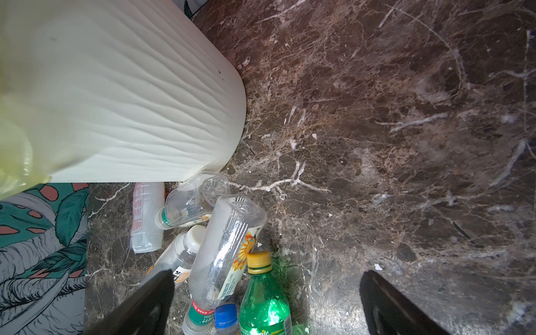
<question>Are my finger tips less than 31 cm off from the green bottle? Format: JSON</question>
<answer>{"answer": true}</answer>
